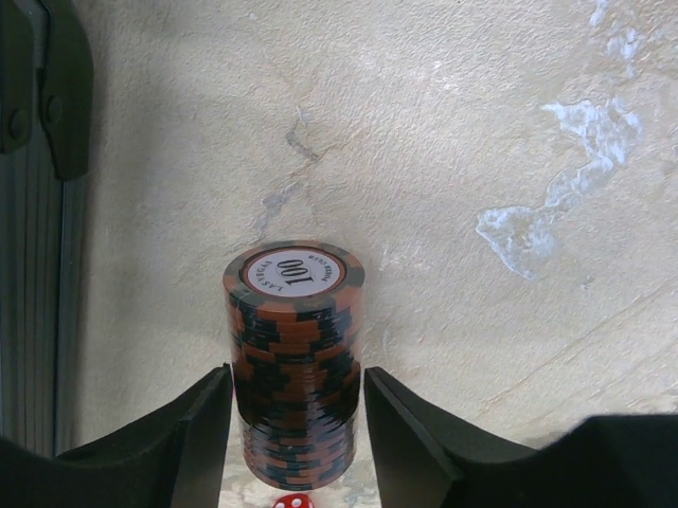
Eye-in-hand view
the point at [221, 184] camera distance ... 5.4 in
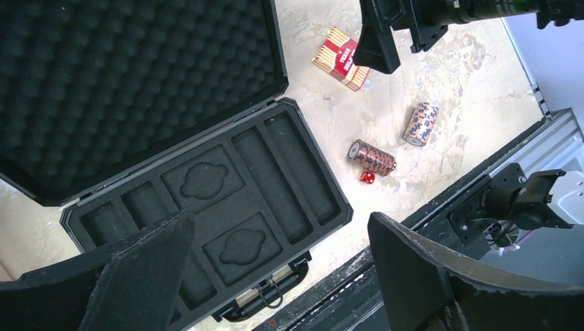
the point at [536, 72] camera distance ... 25.8 in
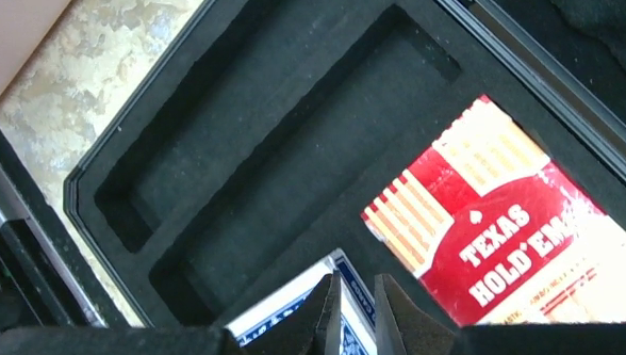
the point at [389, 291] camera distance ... 4.6 in
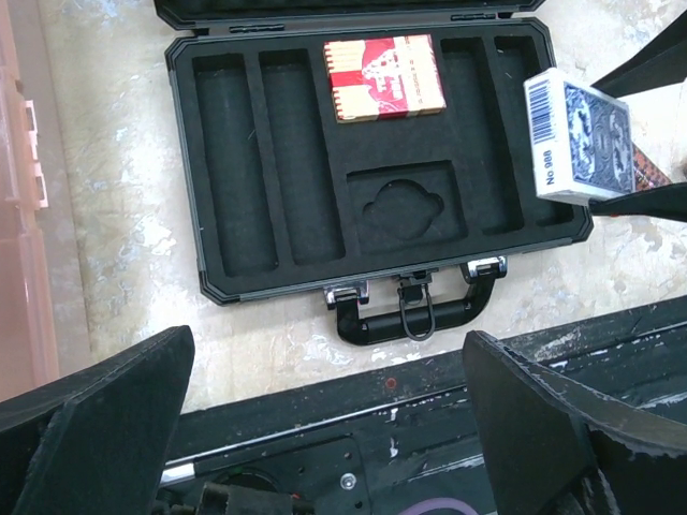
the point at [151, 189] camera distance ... 15.4 in
